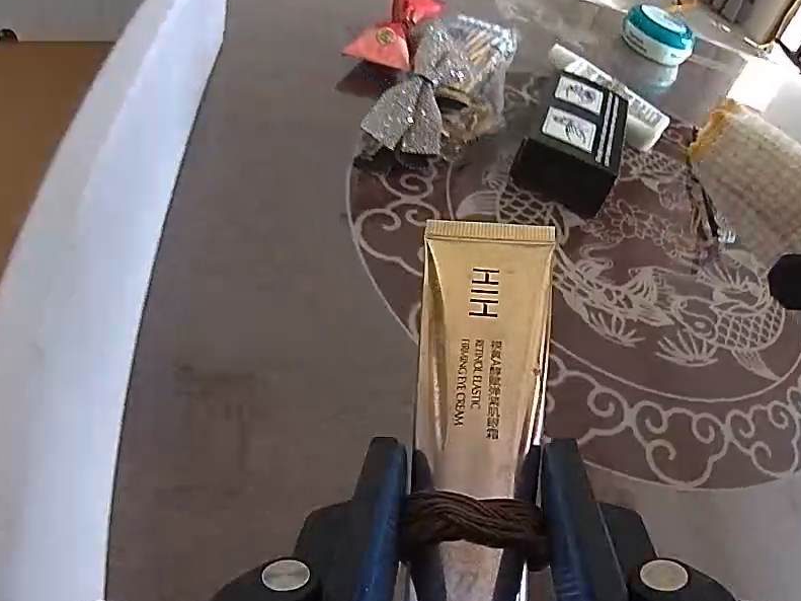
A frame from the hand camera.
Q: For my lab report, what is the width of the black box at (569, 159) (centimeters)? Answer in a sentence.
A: The true width of the black box at (569, 159) is 5.6 centimeters.
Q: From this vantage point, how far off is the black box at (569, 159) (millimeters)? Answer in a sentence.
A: Seen from the camera, the black box at (569, 159) lies at a depth of 345 millimeters.
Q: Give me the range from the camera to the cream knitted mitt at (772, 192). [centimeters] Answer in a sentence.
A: From the viewpoint of this photo, the cream knitted mitt at (772, 192) is 18.6 centimeters away.
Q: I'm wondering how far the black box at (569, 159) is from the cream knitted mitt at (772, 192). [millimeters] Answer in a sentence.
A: The vector from the cream knitted mitt at (772, 192) to the black box at (569, 159) has a length of 170 millimeters.
